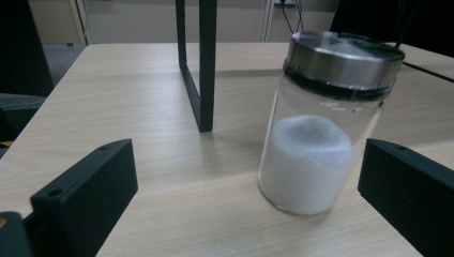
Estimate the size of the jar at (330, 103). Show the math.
True size ≈ 10.7 cm
Edge pixels: (298, 214), (351, 35)
Size in pixels = √((351 - 298)² + (214 - 35)²) = 187 px
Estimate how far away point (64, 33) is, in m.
1.348
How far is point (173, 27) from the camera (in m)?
1.490
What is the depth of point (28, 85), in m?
1.140
